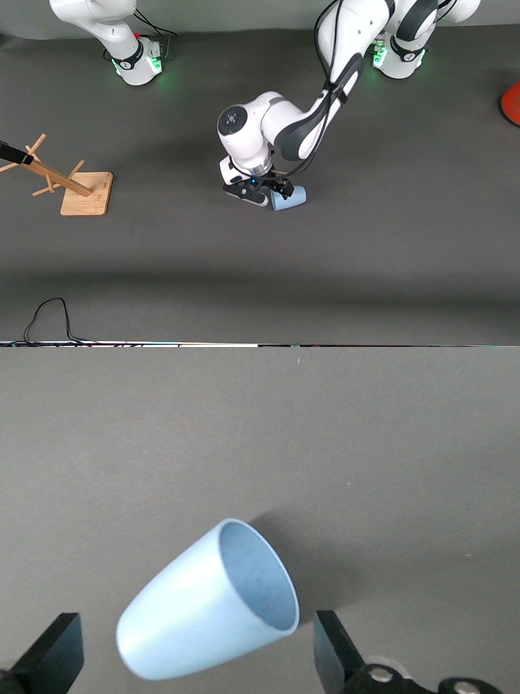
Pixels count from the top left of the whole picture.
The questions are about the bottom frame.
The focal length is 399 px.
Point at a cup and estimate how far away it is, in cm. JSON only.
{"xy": [201, 617], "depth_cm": 20.5}
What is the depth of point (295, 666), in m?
0.281
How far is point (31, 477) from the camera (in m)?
0.331
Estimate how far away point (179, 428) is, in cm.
29.0
